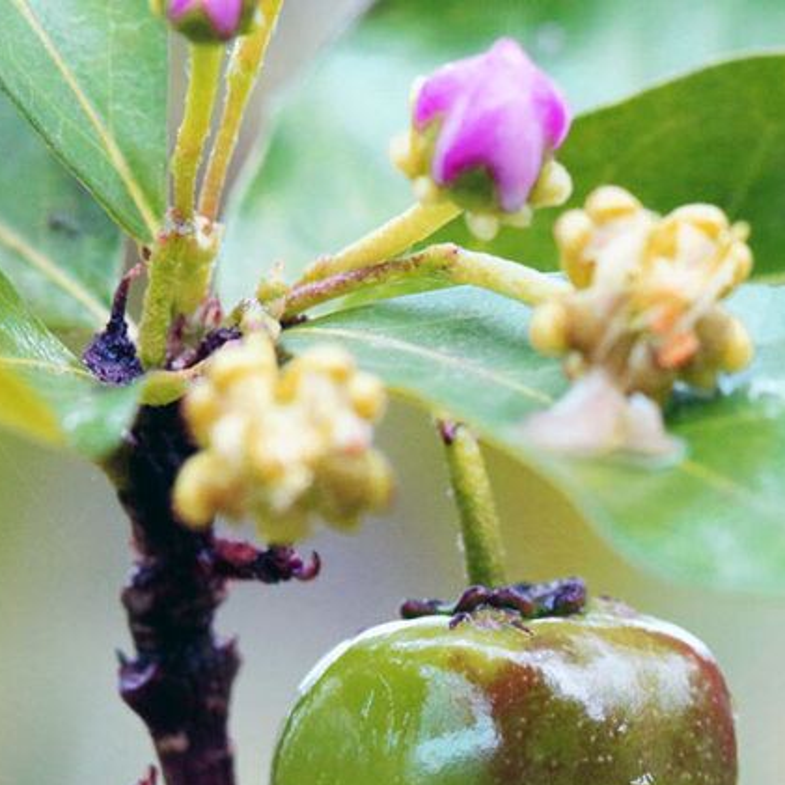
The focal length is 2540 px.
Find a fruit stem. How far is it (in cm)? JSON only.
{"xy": [427, 269], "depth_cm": 10.3}
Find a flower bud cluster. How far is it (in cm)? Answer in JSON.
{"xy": [638, 319], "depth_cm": 9.4}
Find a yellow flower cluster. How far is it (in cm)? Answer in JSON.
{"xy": [284, 442], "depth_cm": 8.8}
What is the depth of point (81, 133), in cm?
11.4
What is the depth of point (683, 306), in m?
0.09
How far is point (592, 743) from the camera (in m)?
0.11
